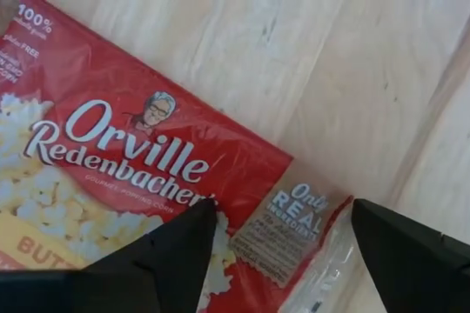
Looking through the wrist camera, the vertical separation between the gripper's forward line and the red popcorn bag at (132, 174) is 0.015 m up.
